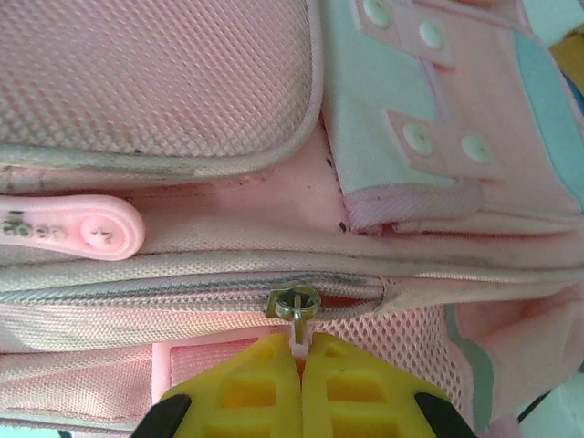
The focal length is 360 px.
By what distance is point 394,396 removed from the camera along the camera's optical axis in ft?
0.203

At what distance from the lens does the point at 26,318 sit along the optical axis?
0.258 feet

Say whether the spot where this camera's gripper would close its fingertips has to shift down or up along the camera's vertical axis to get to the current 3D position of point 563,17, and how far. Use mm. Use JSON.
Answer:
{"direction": "up", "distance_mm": 218}

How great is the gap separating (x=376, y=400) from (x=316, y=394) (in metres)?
0.014

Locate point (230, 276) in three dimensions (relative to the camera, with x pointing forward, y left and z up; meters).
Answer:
(0.084, 0.014, -0.012)

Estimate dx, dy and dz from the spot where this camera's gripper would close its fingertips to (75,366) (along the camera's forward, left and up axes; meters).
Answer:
(0.003, 0.060, -0.004)

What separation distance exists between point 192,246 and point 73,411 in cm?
6.9

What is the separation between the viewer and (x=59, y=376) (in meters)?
0.102

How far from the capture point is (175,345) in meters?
0.097

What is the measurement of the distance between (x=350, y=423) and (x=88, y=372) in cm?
8.2

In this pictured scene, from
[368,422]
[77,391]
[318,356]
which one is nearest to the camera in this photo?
[368,422]

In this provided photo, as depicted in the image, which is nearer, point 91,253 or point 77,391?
point 91,253

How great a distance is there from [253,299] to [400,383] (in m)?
0.037

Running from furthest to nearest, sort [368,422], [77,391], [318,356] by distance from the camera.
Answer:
1. [77,391]
2. [318,356]
3. [368,422]

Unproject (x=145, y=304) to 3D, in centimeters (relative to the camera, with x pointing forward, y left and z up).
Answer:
(8.1, 3.3, -1.8)

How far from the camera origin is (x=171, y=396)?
6.3 cm

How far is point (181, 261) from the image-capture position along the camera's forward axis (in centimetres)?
8.1

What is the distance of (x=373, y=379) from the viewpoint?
0.227ft

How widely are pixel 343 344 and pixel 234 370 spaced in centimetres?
2.6

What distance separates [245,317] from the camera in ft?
0.292

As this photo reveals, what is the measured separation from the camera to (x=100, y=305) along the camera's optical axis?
0.258ft

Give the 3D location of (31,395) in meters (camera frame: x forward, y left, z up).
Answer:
(0.100, 0.073, -0.048)

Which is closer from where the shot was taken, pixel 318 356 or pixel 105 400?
pixel 318 356

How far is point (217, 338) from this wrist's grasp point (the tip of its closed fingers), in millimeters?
23

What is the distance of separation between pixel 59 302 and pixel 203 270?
0.031 m
